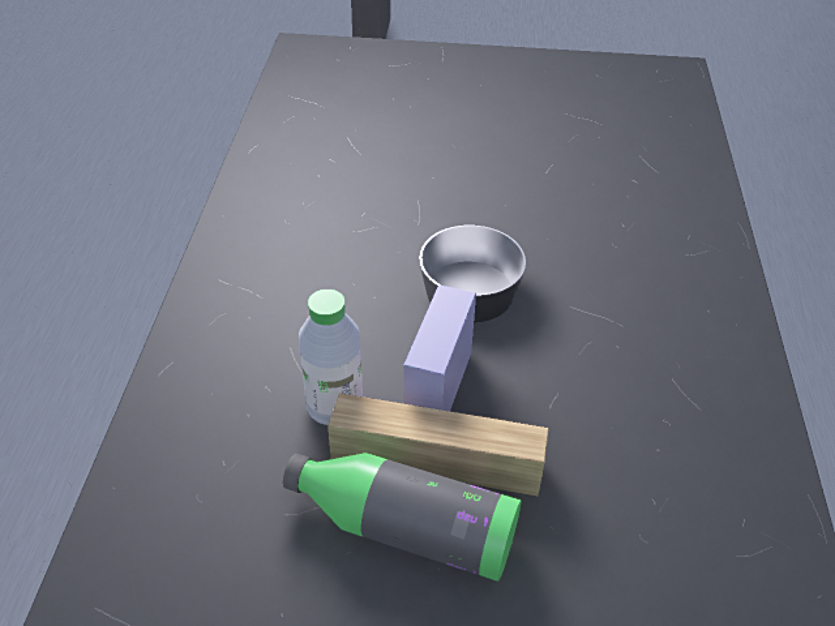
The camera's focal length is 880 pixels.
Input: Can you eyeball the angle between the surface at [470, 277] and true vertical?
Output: 90 degrees
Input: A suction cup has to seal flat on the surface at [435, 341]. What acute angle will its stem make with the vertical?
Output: 0 degrees
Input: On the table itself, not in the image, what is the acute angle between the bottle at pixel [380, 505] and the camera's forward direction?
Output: 71 degrees
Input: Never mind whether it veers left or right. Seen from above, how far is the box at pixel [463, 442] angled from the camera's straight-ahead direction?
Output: 79 degrees
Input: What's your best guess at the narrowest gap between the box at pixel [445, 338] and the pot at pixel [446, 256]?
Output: 3.2 centimeters
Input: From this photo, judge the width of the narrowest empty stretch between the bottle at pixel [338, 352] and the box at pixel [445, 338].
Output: 4.3 centimeters
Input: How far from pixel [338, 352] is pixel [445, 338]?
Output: 9.6 centimeters
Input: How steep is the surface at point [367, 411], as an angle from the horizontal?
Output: 0 degrees
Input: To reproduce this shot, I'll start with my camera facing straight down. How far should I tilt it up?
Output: 45 degrees
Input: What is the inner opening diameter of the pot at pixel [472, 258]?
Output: 10.4 centimeters
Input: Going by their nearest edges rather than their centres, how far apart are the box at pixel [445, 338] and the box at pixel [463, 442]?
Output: 1.0 centimeters
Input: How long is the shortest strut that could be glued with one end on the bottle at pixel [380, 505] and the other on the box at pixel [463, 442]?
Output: 1.6 centimeters
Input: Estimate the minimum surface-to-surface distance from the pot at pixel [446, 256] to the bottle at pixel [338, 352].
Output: 12.3 centimeters
